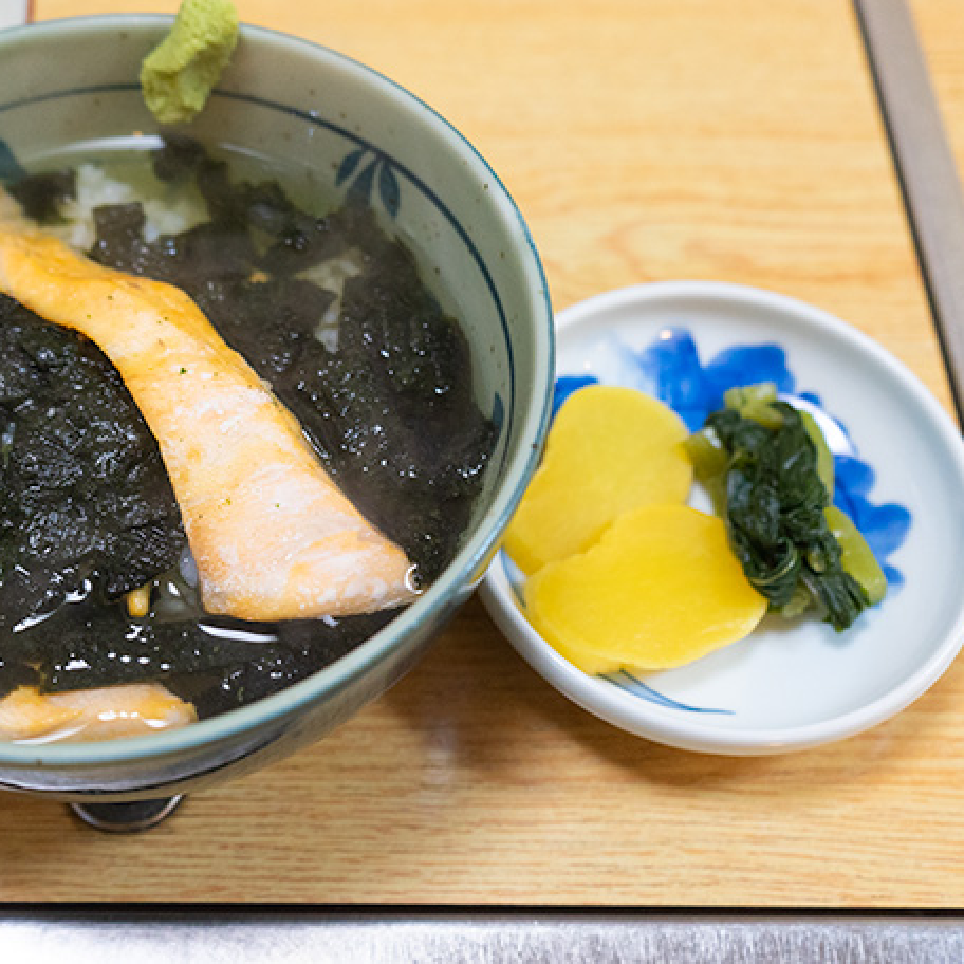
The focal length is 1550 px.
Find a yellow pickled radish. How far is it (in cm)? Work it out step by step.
Pixel: (645, 595)
Edge pixels: (527, 616), (745, 576)
Apparent span = sqrt((745 - 527)^2 + (616 - 576)^2) = 222 px
Physical span ≈ 4.1 cm
Distance from the camera = focal length * physical span / apparent span = 1550 * 4.1 / 222 = 28.6 cm
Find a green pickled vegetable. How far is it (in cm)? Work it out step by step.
Pixel: (785, 508)
Edge pixels: (726, 394), (848, 624)
Apparent span = sqrt((848 - 726)^2 + (624 - 394)^2) = 260 px
Physical span ≈ 5.0 cm
Distance from the camera = focal length * physical span / apparent span = 1550 * 5.0 / 260 = 29.8 cm
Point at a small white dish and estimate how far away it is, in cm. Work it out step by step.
Pixel: (872, 436)
Edge pixels: (728, 284), (833, 740)
Apparent span = sqrt((833 - 728)^2 + (740 - 284)^2) = 468 px
Physical span ≈ 9.2 cm
Distance from the camera = focal length * physical span / apparent span = 1550 * 9.2 / 468 = 30.5 cm
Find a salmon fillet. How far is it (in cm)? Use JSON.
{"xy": [191, 419], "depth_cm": 27.0}
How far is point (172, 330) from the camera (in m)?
0.278
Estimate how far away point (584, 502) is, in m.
0.301
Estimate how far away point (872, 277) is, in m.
0.355
